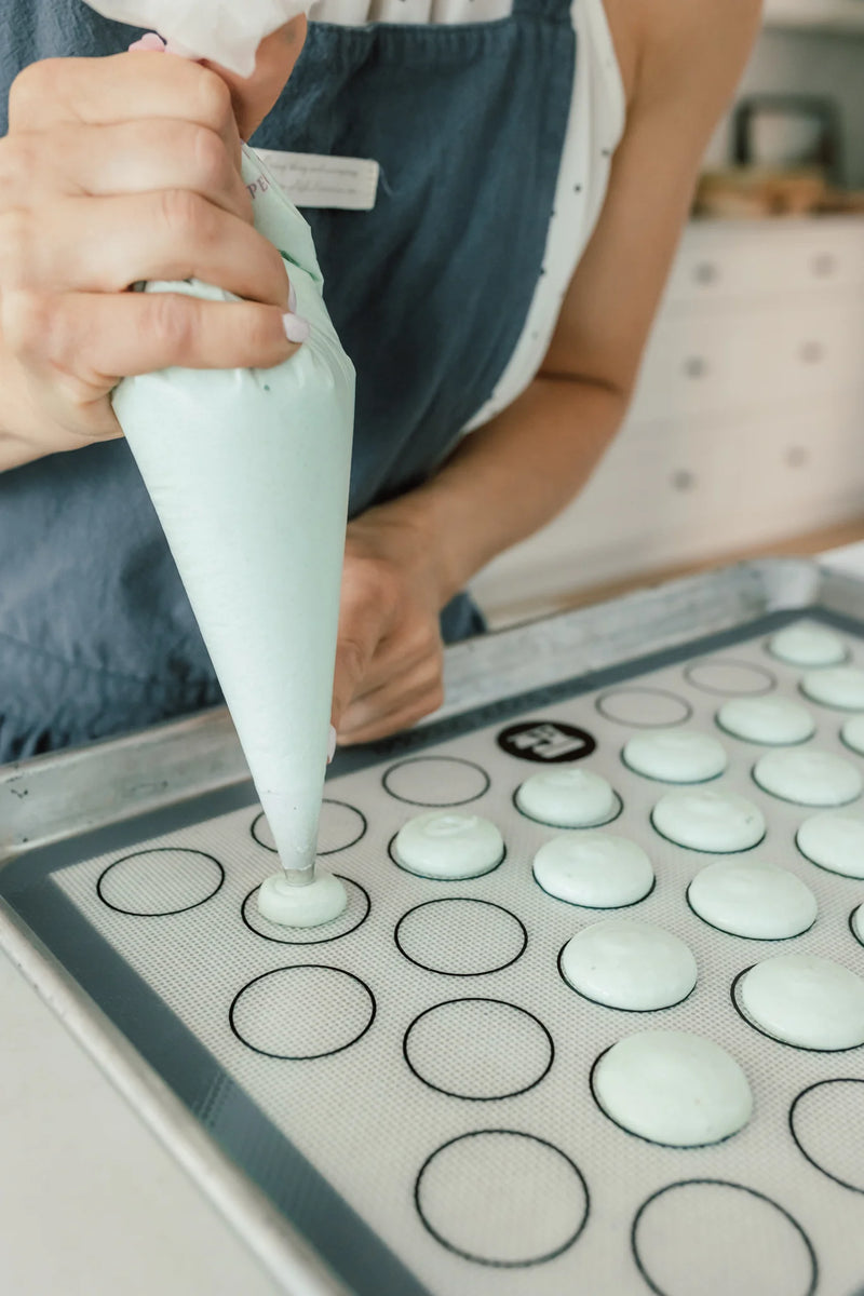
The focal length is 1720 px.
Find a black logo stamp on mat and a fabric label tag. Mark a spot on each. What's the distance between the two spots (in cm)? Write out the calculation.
Black logo stamp on mat: pixel (545, 741), depth ≈ 65.4 cm
Fabric label tag: pixel (324, 179), depth ≈ 62.3 cm
Offset in the image plane ≈ 22.1 cm
Depth offset = 65.4 - 62.3 = 3.1 cm
Straight-line distance = sqrt(offset in the image plane^2 + depth offset^2) = sqrt(22.1^2 + 3.1^2) = 22.3 cm
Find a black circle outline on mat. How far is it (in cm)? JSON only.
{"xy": [481, 1257], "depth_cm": 44.7}
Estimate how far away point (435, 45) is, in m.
0.64
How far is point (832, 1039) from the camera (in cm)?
50.7
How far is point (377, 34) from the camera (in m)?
0.62
